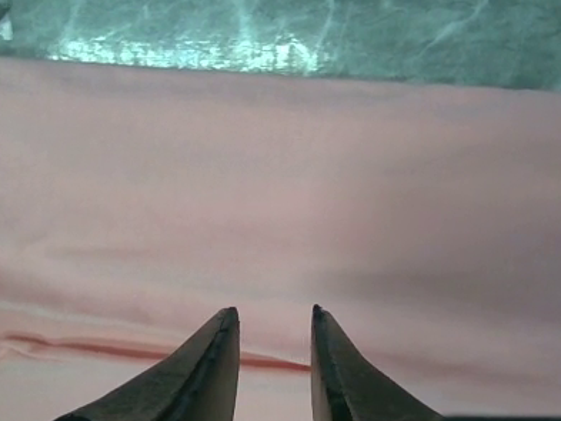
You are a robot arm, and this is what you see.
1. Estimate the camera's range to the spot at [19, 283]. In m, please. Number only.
0.231
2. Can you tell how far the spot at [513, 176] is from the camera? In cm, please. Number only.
18.1
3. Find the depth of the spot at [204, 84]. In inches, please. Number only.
7.8
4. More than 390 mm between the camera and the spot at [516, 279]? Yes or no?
No
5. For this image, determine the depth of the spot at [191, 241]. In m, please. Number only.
0.211
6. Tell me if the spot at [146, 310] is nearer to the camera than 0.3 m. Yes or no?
Yes
